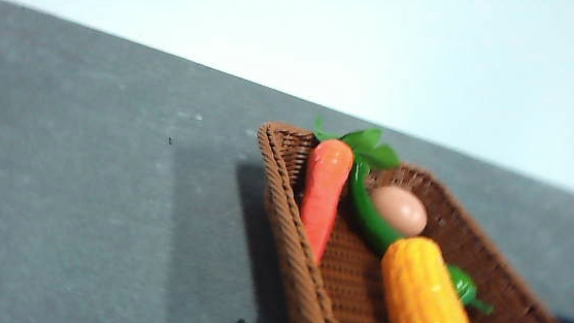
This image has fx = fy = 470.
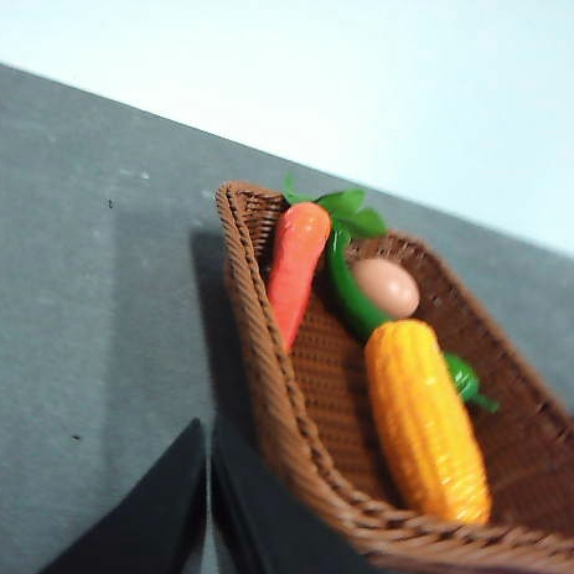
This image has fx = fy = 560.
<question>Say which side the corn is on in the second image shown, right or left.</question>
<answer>Right.</answer>
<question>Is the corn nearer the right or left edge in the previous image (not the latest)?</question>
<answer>Right.</answer>
